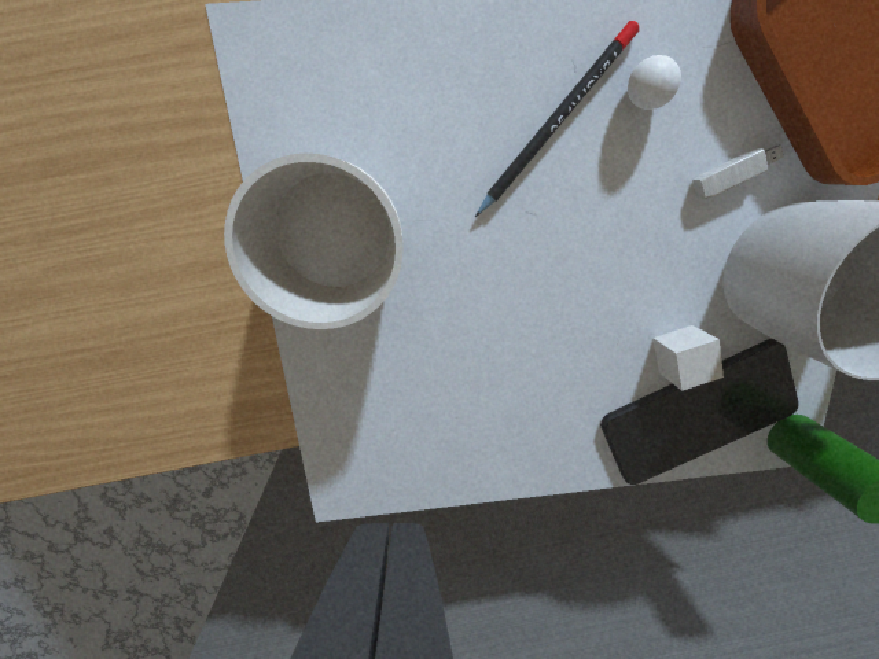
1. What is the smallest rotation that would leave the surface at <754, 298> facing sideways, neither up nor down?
3 deg
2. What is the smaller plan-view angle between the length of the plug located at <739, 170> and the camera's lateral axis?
25 deg
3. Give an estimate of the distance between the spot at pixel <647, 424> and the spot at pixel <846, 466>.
13 centimetres
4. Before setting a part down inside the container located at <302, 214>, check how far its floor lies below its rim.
6 centimetres
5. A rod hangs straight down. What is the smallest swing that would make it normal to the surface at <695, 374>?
0 deg
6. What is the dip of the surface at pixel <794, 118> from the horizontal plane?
90 deg
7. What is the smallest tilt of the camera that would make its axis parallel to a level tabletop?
70 deg
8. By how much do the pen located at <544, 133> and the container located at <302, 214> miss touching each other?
5 centimetres
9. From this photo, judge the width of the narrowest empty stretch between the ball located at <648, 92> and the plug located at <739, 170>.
5 centimetres
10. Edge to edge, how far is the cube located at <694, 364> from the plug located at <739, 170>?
9 centimetres
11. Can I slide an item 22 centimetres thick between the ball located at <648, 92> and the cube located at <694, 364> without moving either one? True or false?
false
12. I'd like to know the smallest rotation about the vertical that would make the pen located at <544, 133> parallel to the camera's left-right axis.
50 deg
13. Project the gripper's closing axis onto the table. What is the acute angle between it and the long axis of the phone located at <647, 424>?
27 deg
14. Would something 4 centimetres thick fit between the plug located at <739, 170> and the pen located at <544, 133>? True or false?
true
